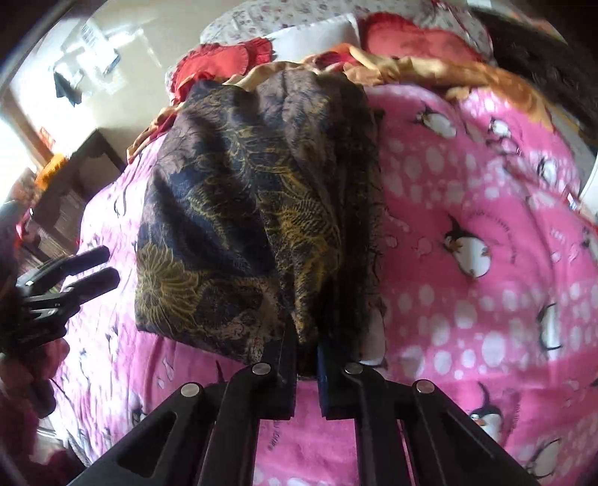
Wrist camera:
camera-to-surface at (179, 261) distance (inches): 5.6
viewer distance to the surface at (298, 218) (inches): 4.5
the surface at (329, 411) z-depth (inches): 2.6
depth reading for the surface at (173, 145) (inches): 7.5
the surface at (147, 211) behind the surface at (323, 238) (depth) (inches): 2.5
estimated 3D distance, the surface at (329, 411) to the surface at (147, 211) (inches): 8.2
